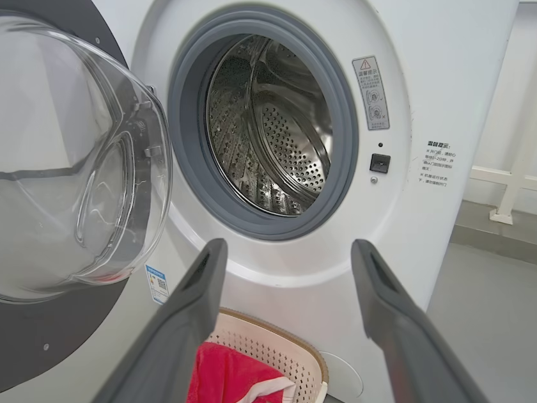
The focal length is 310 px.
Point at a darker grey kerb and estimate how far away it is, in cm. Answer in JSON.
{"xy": [243, 20], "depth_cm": 39.3}
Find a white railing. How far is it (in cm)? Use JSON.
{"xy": [513, 177], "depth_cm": 99.8}
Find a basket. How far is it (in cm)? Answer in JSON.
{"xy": [246, 334], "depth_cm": 56.9}
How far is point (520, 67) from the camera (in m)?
0.94
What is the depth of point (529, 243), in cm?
100.6
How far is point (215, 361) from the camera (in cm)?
47.5
